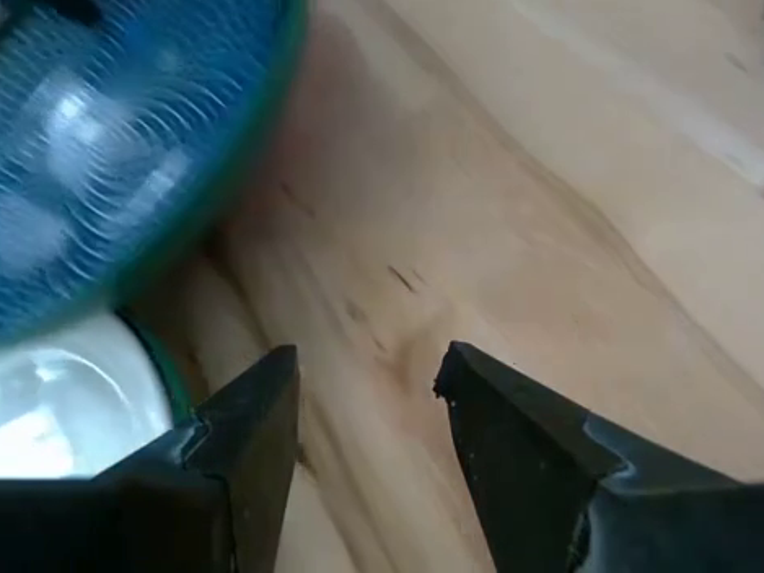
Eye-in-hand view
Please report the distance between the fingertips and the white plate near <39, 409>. 210 mm
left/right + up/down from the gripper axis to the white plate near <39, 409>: left 149 mm, down 91 mm
